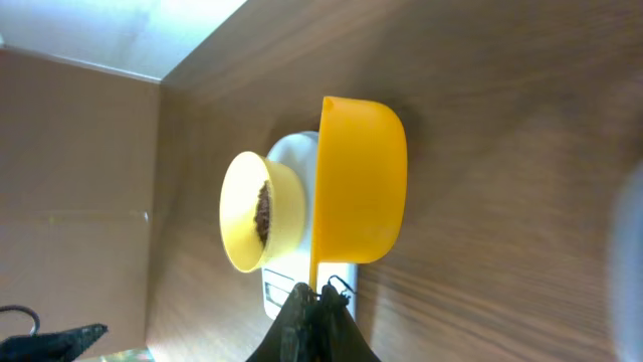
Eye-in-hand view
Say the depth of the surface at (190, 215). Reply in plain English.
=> About 0.716 m from the camera.
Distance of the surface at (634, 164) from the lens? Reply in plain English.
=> The depth is 0.168 m.
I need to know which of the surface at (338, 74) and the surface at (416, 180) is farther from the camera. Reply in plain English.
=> It's the surface at (338, 74).
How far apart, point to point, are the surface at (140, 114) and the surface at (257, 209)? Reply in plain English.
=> Best guess: 0.777 m.
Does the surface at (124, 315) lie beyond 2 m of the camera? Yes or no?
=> no
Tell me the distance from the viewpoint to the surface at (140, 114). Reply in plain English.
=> Looks like 0.968 m.
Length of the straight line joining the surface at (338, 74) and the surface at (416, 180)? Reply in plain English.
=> 0.157 m
